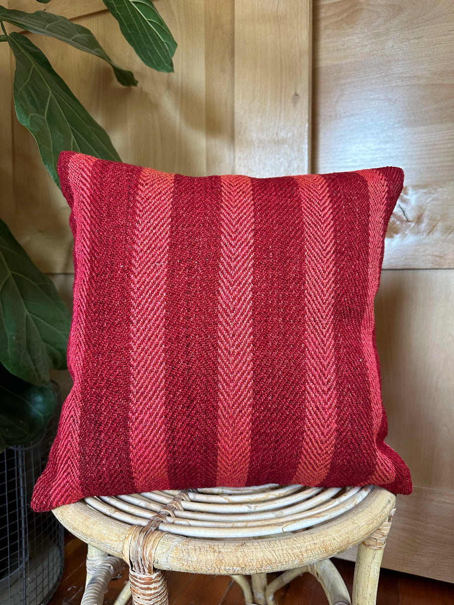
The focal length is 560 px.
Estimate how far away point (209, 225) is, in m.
0.64
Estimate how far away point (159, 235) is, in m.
0.63
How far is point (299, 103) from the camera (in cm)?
102.9
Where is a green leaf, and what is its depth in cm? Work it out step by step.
Position in the image: (52, 109)
Endpoints: (8, 37), (105, 159)
Apparent size = sqrt((105 - 8)**2 + (159 - 37)**2) = 156 px
Actual size ~ 24.9 cm
Distance from the camera = focal length * actual size / apparent size = 560 * 24.9 / 156 = 89.4 cm
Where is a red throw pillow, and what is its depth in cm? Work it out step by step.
Position in the image: (223, 333)
Endpoints: (35, 508), (401, 170)
Apparent size = sqrt((401 - 35)**2 + (508 - 170)**2) = 498 px
Actual size ~ 56.4 cm
Distance from the camera = focal length * actual size / apparent size = 560 * 56.4 / 498 = 63.4 cm
